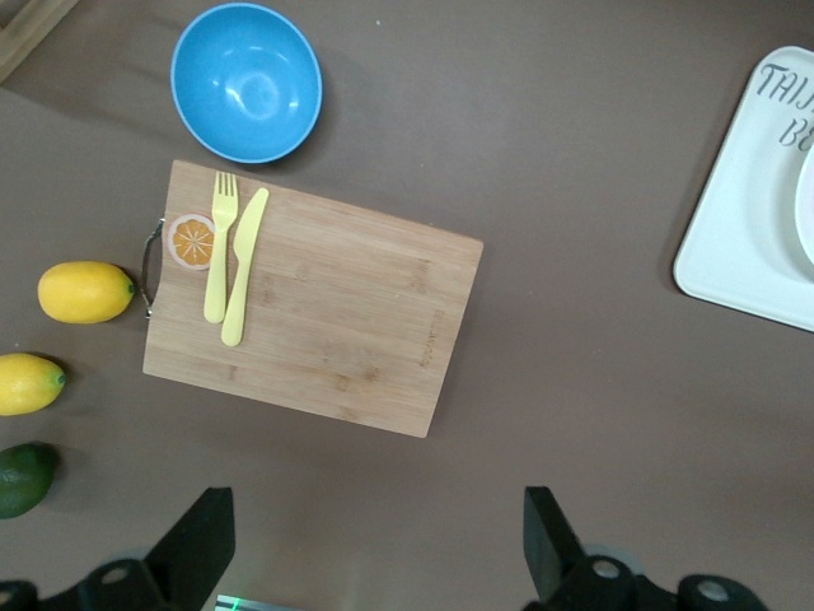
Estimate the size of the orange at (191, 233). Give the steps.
Physical size ≈ 5.6 cm
Edges: (188, 267), (193, 214)
Size in pixels = √((193 - 188)² + (267 - 214)²) = 53 px
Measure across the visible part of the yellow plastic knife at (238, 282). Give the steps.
Physical size ≈ 16.4 cm
Edges: (227, 344), (255, 193)
Size in pixels = √((255 - 227)² + (344 - 193)²) = 154 px
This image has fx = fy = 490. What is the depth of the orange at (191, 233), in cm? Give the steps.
Distance = focal length × physical size / size in pixels = 490 × 5.6 / 53 = 51.8 cm
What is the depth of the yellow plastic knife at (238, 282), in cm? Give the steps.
Distance = focal length × physical size / size in pixels = 490 × 16.4 / 154 = 52.2 cm
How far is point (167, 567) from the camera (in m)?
0.113
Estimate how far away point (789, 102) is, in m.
0.516
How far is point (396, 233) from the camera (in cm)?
52.0
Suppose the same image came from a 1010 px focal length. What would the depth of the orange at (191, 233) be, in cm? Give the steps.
Distance = focal length × physical size / size in pixels = 1010 × 5.6 / 53 = 106.7 cm
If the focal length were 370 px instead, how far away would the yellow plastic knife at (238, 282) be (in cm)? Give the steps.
Distance = focal length × physical size / size in pixels = 370 × 16.4 / 154 = 39.4 cm
